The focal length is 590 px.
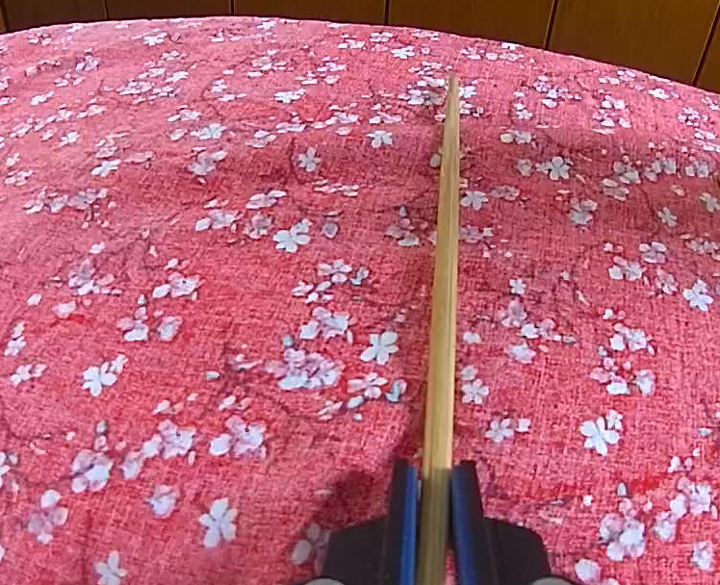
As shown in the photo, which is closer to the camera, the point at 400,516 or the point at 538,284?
the point at 400,516

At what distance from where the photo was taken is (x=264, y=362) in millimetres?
146

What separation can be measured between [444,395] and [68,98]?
8.81 inches

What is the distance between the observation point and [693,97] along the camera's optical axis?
263 millimetres

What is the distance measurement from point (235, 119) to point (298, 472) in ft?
0.49

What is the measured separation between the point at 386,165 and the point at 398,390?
9.3 centimetres

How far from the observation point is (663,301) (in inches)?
6.47

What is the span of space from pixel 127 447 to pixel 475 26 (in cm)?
132.6

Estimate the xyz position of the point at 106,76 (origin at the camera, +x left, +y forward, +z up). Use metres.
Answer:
(0.125, 0.256, 0.106)

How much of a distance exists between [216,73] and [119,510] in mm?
201

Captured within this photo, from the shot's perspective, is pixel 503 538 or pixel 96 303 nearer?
pixel 503 538

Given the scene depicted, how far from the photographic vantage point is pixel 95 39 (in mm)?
292

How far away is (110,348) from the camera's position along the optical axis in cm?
14.9

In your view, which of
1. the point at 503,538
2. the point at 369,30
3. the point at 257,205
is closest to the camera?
the point at 503,538

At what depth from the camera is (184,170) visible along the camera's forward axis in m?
0.20

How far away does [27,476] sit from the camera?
122 mm

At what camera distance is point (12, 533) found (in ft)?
0.37

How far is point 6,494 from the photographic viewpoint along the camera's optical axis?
11.9cm

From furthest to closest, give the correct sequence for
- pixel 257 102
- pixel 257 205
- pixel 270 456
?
pixel 257 102 > pixel 257 205 > pixel 270 456

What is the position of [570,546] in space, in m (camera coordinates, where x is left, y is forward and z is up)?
(-0.045, 0.114, -0.055)

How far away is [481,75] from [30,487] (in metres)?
0.24

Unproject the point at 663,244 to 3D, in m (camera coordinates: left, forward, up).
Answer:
(-0.103, 0.183, 0.018)

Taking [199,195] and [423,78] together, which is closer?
[199,195]
